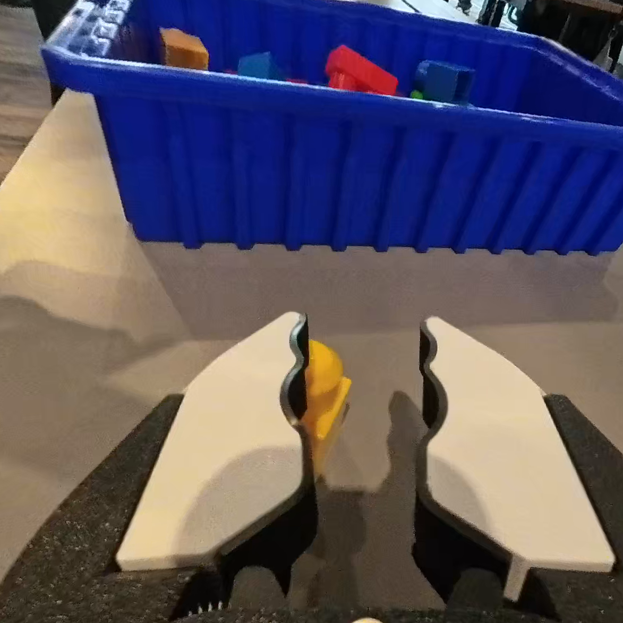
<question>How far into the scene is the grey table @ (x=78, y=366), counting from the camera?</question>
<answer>Depth: 0.214 m.</answer>
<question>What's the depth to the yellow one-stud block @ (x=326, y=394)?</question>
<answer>Roughly 0.151 m from the viewpoint.</answer>
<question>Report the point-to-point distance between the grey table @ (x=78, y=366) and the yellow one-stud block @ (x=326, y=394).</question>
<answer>0.128 m or so.</answer>
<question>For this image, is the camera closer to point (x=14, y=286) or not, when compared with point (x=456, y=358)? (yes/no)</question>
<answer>No</answer>
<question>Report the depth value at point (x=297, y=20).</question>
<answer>Depth: 0.429 m.</answer>
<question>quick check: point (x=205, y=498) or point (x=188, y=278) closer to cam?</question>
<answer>Point (x=205, y=498), I think.</answer>
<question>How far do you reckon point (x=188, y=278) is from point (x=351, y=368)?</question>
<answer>~0.114 m</answer>
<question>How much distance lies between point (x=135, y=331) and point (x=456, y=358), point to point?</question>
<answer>Just about 0.182 m.</answer>
